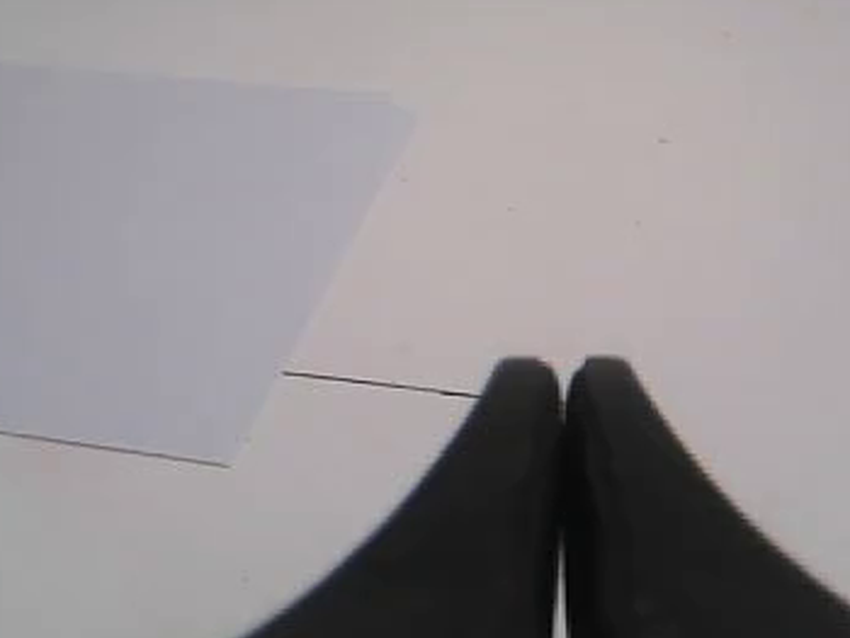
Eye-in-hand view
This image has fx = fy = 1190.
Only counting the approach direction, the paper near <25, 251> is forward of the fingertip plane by 11.4 in.
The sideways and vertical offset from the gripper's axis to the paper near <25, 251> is 7.1 in to the left and 4.0 in down.
